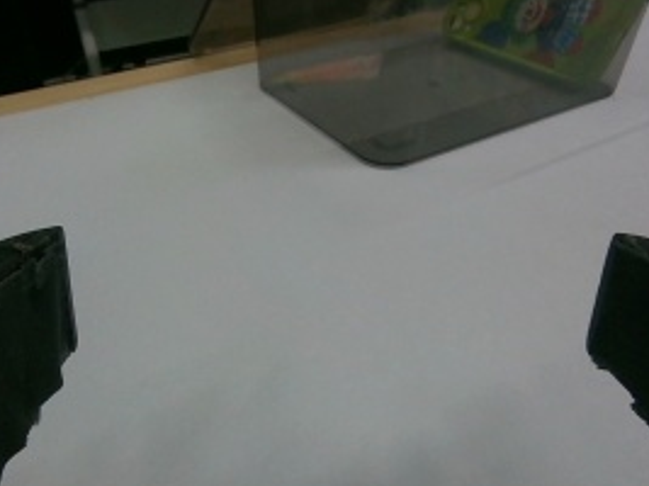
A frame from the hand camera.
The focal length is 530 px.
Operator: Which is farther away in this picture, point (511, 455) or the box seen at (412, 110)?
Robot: the box seen at (412, 110)
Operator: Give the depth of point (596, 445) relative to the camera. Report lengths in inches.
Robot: roughly 6.9 in
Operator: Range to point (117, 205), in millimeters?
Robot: roughly 275 mm
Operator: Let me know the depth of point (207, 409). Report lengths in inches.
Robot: roughly 7.1 in
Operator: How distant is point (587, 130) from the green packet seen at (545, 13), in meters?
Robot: roughly 0.086 m
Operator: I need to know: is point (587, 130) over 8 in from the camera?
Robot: yes
